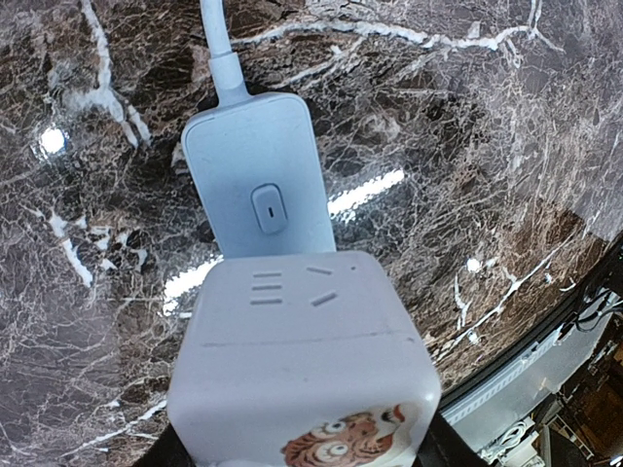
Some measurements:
the pale blue power strip at <258, 175> minus the white cube plug adapter at <303, 361> depth (cm) ... 5.1
lens-to-spot at pixel <198, 242> distance (cm) ... 14.5
viewer distance to the spot at pixel <62, 102> (cm) ... 9.8
d(the white cube plug adapter at <303, 361>, the pale blue power strip at <258, 175>) (cm) ... 6.9
foreground pick, the spot at pixel <418, 433> vs the spot at pixel <405, 288> ... spot at pixel <418, 433>
the spot at pixel <278, 366> z distance from camera (cm) ... 6.0
